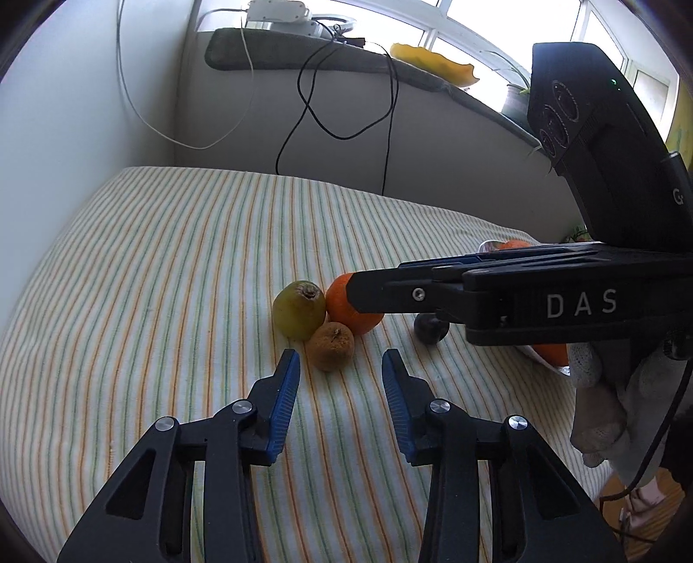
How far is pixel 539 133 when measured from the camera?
0.095m

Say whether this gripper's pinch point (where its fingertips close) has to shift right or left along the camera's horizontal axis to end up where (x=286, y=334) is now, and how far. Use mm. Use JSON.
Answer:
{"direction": "left", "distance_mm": 31}

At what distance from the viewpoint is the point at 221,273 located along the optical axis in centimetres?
16.7

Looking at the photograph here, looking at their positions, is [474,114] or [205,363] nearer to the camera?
[205,363]

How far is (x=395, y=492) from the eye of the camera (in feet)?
0.332

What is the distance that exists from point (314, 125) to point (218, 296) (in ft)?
1.235

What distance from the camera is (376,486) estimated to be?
0.102 metres

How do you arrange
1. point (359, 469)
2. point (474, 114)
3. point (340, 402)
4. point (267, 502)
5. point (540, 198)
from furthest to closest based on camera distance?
point (540, 198), point (474, 114), point (340, 402), point (359, 469), point (267, 502)

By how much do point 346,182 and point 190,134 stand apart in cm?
31.7

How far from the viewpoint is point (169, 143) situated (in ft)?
1.134

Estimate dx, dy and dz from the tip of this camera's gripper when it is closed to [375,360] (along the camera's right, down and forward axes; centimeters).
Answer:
(2.1, 0.9, 2.5)

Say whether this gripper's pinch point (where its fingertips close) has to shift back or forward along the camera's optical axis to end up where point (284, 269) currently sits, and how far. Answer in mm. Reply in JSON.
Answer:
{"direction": "forward", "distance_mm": 55}

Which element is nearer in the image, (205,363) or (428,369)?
(205,363)

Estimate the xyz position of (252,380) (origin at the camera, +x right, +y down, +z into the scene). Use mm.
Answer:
(-46, 48, 126)

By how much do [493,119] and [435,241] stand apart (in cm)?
39.4

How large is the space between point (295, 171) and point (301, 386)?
42.8 cm

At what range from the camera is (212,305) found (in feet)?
0.490

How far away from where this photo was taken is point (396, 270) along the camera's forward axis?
107 millimetres

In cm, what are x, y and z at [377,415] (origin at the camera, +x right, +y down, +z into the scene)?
(1.9, 6.8, 13.0)

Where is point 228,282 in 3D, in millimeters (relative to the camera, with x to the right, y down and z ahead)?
(-74, -3, 164)

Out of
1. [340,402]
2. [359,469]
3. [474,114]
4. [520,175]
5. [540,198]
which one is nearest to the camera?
[359,469]

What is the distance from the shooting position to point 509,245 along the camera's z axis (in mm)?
214

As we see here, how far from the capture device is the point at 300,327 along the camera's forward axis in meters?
0.142

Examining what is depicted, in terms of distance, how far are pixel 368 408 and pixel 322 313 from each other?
5.8 centimetres

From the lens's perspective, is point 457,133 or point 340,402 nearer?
point 340,402

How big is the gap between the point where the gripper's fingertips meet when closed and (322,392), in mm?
23

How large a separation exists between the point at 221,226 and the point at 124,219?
95mm
